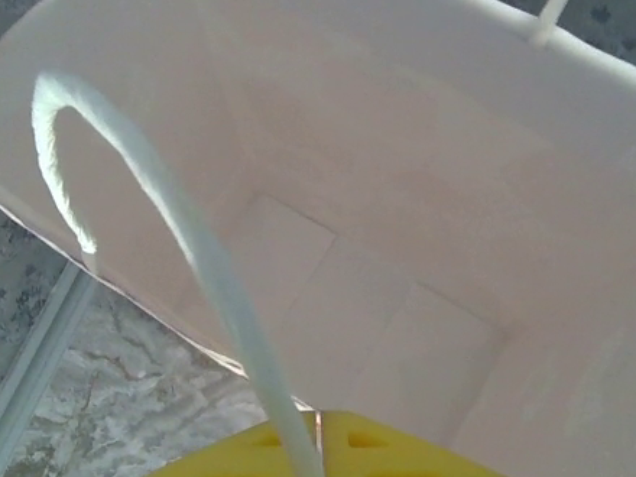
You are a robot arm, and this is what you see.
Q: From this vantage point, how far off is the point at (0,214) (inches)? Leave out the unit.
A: 15.0
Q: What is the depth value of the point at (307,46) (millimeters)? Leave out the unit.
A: 229
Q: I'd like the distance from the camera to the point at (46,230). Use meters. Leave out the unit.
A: 0.159
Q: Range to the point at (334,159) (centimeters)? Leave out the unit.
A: 31.2
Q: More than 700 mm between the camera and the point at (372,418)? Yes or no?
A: No
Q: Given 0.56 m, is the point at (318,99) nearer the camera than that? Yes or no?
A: Yes
